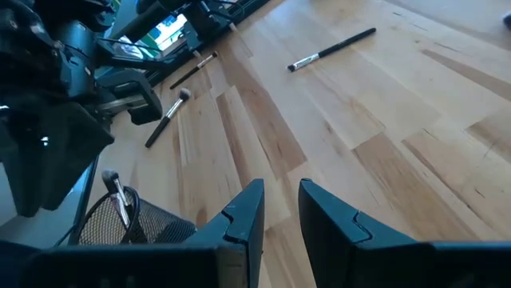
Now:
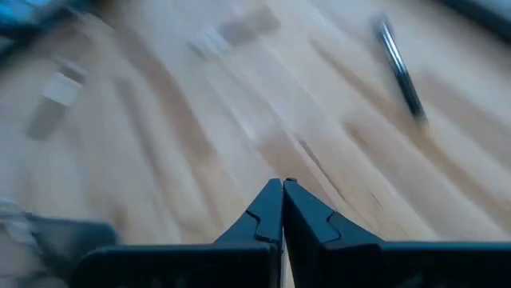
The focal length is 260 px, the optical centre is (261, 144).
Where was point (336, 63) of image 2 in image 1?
[453, 65]
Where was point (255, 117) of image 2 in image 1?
[352, 123]
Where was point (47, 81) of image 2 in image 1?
[164, 104]
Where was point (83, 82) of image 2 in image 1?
[187, 100]
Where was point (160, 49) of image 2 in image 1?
[259, 71]
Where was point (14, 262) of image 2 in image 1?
[112, 237]
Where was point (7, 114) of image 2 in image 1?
[132, 129]
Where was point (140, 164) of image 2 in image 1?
[229, 169]
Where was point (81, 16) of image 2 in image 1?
[197, 55]
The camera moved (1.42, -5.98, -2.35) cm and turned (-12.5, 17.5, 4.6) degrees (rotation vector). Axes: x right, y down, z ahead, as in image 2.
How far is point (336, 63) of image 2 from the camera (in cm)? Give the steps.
Match in image 1: (453, 65)
Lens distortion: small
With the camera's turn undone = (453, 65) rotated by (12.5, -17.5, -4.6) degrees = (353, 4)
Shift in y = 4 - 63 = -59 px
Pixels from centre = 4 - 144 = -140 px
Depth = (focal length × move down - pixels from centre × move ahead) / shift = (260 × (-5.98) - (-140) × (-2.35)) / (-59) = (-1554.8 - 329) / (-59) = -1883.8 / (-59) = 31.9 cm
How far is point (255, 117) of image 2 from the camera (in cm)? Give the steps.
Match in image 1: (352, 123)
Lens distortion: small
With the camera's turn undone = (352, 123) rotated by (12.5, -17.5, -4.6) degrees = (267, 62)
Shift in y = 62 - 117 = -55 px
Pixels from centre = 62 - 144 = -82 px
Depth = (focal length × move down - pixels from centre × move ahead) / shift = (260 × (-5.98) - (-82) × (-2.35)) / (-55) = (-1554.8 - 192.7) / (-55) = -1747.5 / (-55) = 31.8 cm
